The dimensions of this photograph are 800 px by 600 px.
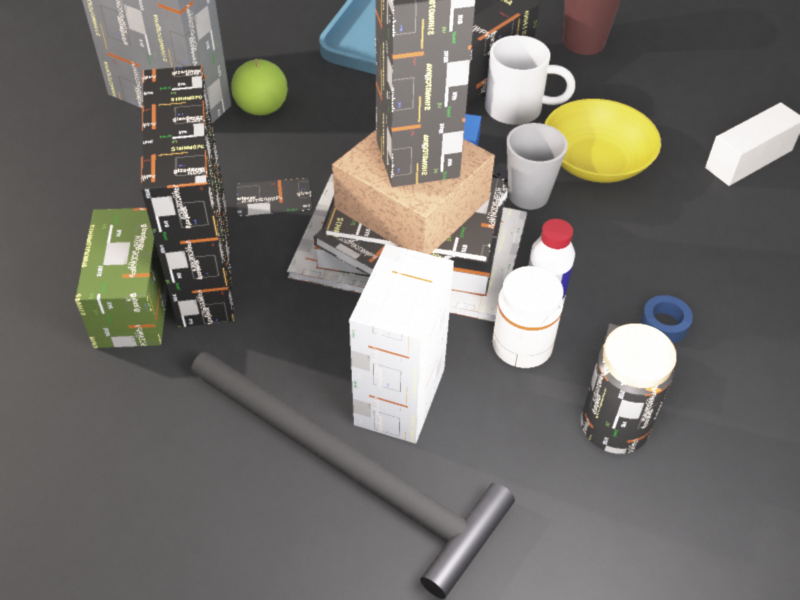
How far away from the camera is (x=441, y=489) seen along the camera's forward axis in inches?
34.33

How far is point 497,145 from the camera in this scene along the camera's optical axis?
1.177 metres

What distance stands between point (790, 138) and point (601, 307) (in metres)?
0.357

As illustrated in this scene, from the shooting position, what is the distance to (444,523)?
82.4 centimetres

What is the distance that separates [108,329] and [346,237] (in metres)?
0.257

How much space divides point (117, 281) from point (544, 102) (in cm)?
58.4

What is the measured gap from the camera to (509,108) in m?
1.185

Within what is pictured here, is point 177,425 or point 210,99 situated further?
point 210,99

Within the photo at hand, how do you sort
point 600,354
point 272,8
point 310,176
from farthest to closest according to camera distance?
point 272,8 > point 310,176 > point 600,354

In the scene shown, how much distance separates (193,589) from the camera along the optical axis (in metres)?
0.808

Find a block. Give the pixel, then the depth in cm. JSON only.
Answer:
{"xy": [754, 143], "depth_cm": 110.9}

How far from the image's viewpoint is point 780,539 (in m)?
0.845

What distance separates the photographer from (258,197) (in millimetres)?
1111

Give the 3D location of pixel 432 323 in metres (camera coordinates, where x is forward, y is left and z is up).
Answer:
(0.810, -0.028, -0.020)

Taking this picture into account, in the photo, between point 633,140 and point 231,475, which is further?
point 633,140

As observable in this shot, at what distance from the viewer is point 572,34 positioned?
1.281 m

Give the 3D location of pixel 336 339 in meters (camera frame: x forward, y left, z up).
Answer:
(0.981, 0.066, -0.041)

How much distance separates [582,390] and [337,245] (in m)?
0.290

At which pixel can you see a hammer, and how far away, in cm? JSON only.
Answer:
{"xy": [372, 476], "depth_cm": 85.2}
